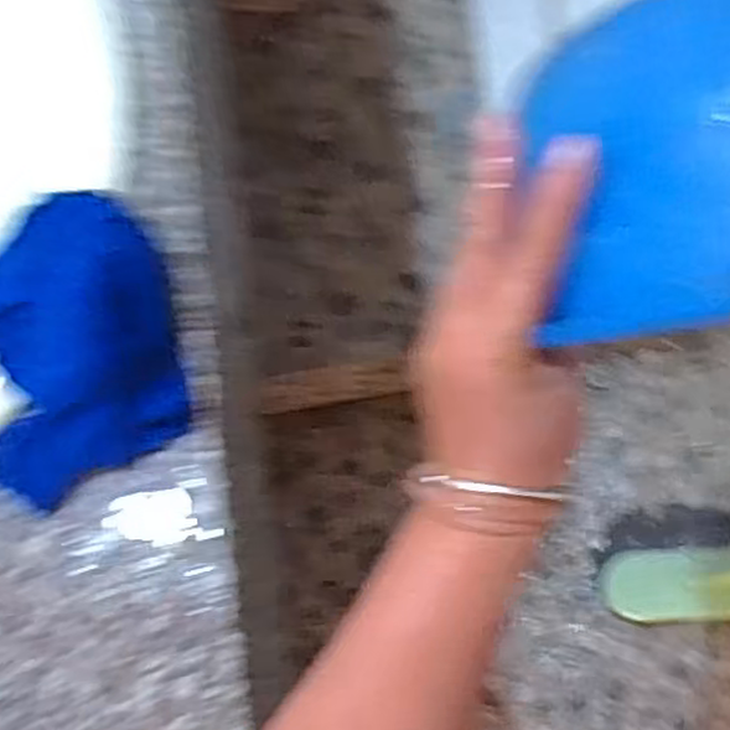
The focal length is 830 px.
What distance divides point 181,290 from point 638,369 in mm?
815

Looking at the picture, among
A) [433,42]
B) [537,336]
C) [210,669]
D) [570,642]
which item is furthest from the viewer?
[433,42]

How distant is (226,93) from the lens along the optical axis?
4.132 feet

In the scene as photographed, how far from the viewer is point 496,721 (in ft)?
3.727

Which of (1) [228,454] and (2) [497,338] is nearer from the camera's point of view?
(2) [497,338]

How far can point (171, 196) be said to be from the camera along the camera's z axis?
0.637 m

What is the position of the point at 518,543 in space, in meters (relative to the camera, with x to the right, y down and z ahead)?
(0.065, 0.075, 0.339)

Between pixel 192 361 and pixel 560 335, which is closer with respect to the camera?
pixel 560 335

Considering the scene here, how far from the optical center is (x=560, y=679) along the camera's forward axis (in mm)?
1131

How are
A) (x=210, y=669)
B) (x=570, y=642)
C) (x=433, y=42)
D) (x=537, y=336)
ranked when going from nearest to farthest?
(x=537, y=336), (x=210, y=669), (x=570, y=642), (x=433, y=42)

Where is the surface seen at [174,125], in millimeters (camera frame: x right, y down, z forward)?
(-115, -146, 637)

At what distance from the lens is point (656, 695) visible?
1.102m

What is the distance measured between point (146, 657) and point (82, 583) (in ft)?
0.225

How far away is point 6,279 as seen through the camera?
0.597 m

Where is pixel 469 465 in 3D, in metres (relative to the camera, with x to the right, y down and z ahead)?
(0.044, 0.042, 0.343)

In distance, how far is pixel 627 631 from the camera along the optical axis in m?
1.124

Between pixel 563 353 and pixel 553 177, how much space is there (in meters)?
0.952

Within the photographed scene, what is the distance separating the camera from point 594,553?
1165 mm

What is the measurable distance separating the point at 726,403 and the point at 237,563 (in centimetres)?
86.3

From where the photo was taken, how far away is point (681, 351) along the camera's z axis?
3.992 feet

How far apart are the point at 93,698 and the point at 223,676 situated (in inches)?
3.33

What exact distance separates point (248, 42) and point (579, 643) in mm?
929
